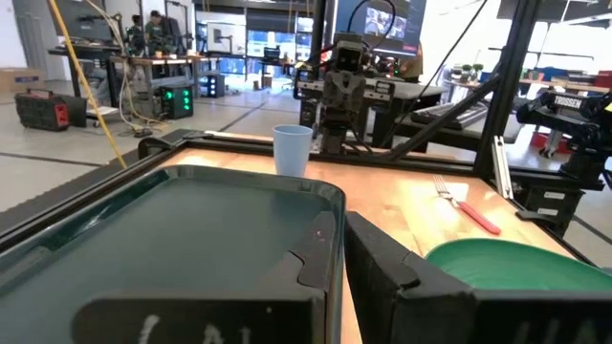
Query: distance camera the point at (3,152)
Use centimetres.
Result: 299
Query: distance camera the point at (10,109)
Use centimetres.
Result: 461
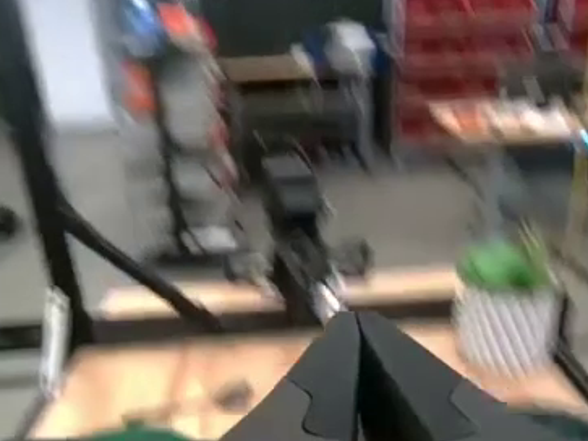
Query: distance camera the point at (76,114)
Use centimetres.
Result: 421
Query: distance camera the point at (332,292)
Use centimetres.
Result: 84
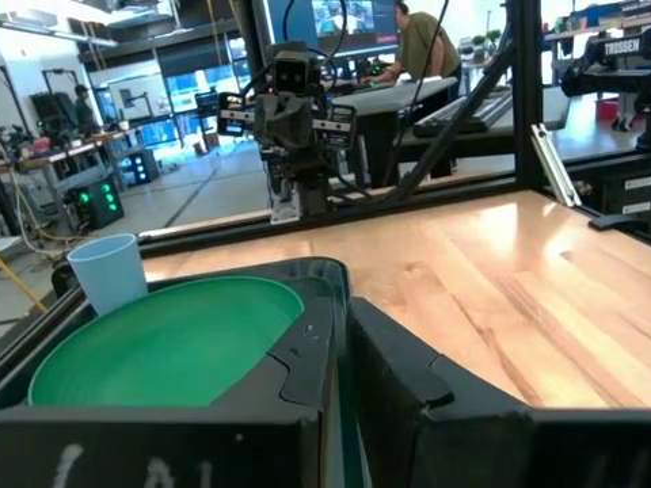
Query: distance camera the point at (486,403)
Use centimetres.
Result: 6
Query: distance camera the point at (11,197)
Use centimetres.
Result: 412
